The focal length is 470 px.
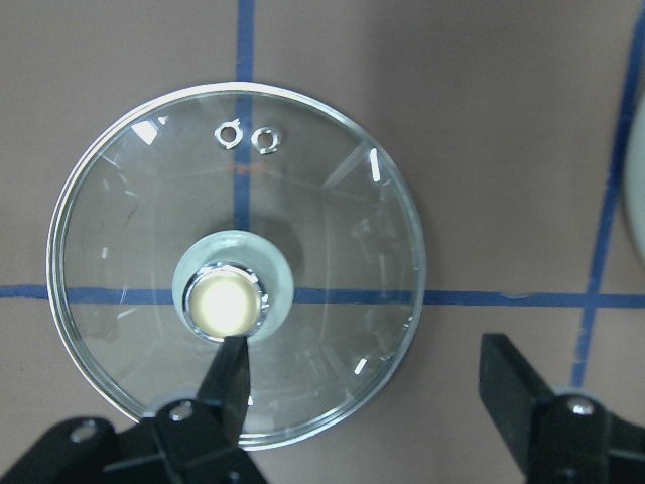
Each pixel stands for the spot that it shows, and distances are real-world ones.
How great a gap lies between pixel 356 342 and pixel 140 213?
16.2 centimetres

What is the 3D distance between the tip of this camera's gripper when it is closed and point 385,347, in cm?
16.7

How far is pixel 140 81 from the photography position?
0.912 feet

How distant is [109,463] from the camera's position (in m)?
0.096

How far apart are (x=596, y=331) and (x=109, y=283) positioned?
32.9 cm

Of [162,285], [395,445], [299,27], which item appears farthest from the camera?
[395,445]

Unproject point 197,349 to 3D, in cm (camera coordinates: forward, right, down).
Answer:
(31.3, -8.9, 7.2)

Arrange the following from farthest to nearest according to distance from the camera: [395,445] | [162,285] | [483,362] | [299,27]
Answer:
[395,445]
[162,285]
[299,27]
[483,362]

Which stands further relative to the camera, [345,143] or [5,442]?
[5,442]

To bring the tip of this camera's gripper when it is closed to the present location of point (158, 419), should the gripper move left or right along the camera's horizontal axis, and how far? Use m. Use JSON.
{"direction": "left", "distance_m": 0.048}

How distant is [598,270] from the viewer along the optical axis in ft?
1.043

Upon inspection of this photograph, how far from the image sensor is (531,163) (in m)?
0.301

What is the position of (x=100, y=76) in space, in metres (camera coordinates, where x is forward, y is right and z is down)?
(0.276, -0.135, -0.096)

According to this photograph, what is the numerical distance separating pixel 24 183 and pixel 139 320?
0.109 m

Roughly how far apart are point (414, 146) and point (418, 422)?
0.192m

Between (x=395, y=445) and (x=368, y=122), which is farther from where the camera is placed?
(x=395, y=445)

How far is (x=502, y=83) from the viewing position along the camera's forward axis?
290 mm

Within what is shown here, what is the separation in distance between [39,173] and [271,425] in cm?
22.0

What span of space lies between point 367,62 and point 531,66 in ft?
0.333

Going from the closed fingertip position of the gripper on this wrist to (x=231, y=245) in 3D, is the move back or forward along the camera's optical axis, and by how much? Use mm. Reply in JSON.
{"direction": "forward", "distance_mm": 97}

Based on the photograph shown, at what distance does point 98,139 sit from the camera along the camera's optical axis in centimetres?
27.7

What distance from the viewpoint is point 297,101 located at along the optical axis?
0.283 metres

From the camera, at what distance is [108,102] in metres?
0.279

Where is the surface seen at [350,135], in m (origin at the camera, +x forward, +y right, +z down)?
(0.291, 0.012, -0.064)

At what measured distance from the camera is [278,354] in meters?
0.317

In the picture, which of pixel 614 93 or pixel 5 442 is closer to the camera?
pixel 614 93

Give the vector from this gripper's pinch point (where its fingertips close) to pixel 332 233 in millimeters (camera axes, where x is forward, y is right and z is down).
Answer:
(143, -11, -43)
